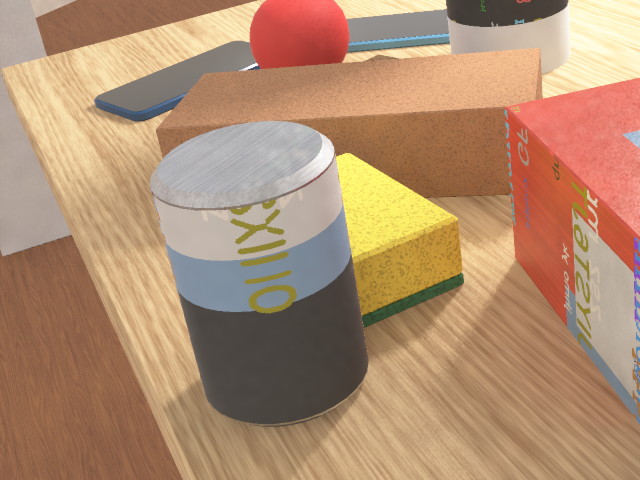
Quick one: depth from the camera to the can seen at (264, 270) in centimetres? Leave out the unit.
37.8
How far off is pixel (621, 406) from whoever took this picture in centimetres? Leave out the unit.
39.6
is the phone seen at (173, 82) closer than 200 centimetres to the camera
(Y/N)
Y
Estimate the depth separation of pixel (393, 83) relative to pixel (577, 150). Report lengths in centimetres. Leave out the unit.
18.5
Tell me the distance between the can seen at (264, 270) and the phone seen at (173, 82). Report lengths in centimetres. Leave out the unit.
46.2
